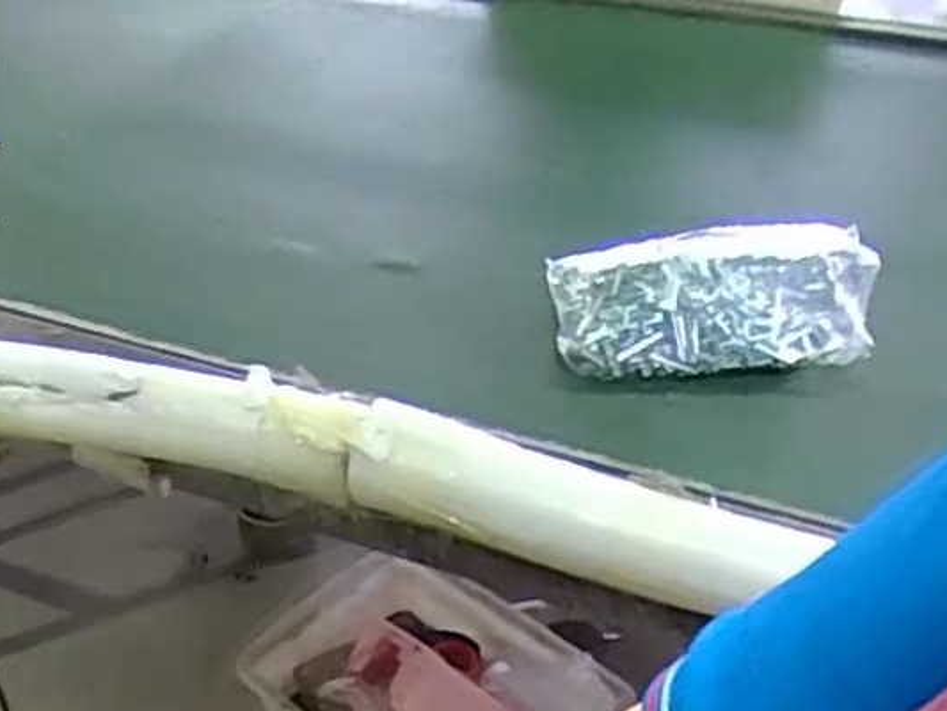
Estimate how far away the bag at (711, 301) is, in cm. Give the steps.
Edges: (549, 293), (880, 270)
True size ≈ 28.0 cm
Size in the image = √((880 - 549)² + (293 - 270)²) = 332 px
Focal length ≈ 1120 px
Depth = focal length · true size / size in the image = 1120 · 28.0 / 332 = 94.5 cm
